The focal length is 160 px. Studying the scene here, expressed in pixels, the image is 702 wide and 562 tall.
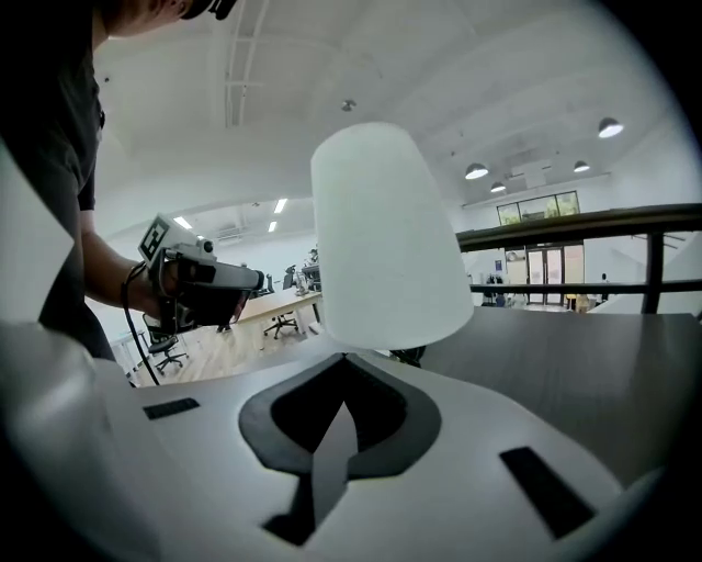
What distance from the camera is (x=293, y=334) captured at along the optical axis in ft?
8.913

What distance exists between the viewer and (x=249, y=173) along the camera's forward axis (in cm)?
200.4

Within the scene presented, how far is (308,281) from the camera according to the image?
183.2cm

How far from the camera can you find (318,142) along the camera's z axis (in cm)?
237.4

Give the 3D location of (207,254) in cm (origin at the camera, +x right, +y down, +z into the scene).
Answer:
(-22.9, -3.7, 21.8)

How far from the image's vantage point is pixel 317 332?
2.402m

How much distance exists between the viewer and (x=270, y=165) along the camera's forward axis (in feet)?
6.976

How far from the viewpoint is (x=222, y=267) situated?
16.9 cm

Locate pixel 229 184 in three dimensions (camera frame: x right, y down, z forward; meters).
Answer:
(-1.722, -1.321, 1.892)

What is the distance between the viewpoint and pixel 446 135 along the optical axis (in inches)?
108.50

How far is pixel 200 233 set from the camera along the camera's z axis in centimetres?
459.0
